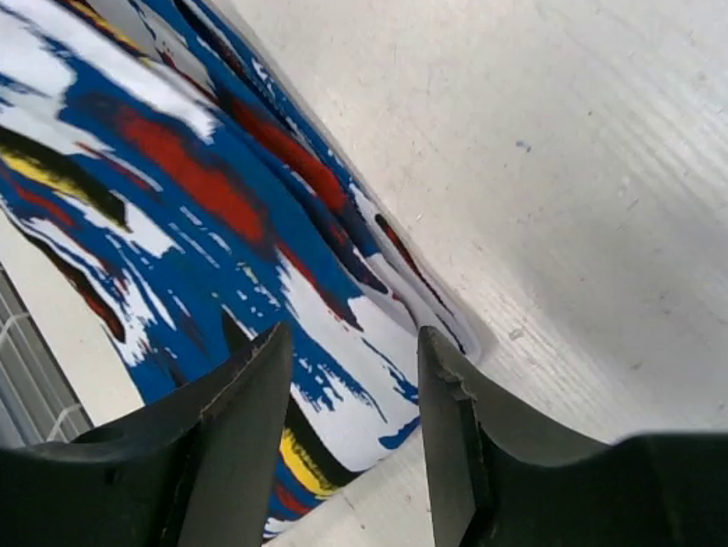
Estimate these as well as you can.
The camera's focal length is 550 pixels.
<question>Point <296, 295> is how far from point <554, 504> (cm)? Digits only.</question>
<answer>21.6</answer>
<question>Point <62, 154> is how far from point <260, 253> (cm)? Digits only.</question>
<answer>11.9</answer>
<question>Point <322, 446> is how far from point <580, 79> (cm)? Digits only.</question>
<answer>19.6</answer>
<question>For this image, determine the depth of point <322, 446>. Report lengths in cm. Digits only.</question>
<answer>26.4</answer>
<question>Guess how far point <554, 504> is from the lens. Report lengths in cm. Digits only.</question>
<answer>4.6</answer>
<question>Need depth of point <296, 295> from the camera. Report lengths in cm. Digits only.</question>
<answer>25.6</answer>
